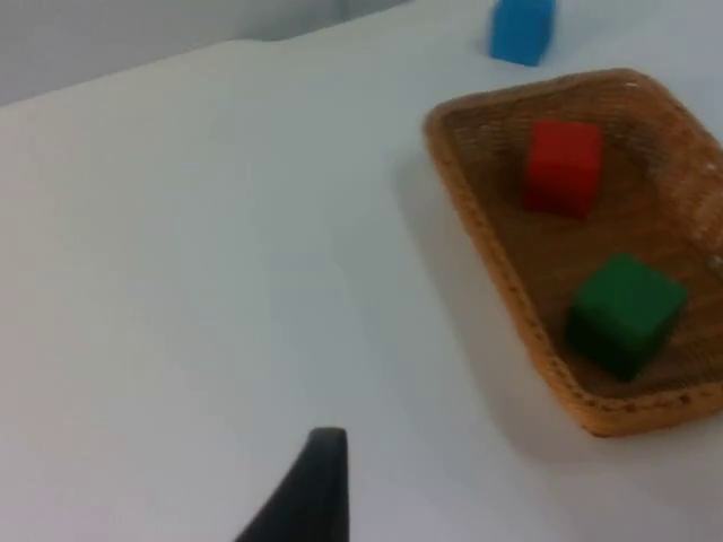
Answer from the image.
> If you spun the picture half a turn, which of the blue cube @ (523, 23) or the green cube @ (626, 307) would sit higher in the frame?
the green cube
> If you faced the camera, which of your ears, right or left, would be farther from the red cube @ (566, 153)?
right
